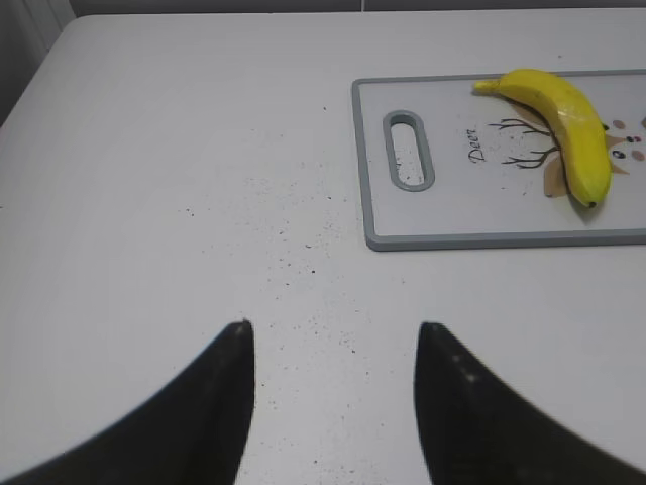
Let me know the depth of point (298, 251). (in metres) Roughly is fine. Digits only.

0.41

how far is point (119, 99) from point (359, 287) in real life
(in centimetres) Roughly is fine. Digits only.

34

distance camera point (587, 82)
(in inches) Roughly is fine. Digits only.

21

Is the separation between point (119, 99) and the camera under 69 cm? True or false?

true

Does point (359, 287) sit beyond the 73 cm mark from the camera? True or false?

false

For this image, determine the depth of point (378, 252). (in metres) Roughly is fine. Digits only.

0.40

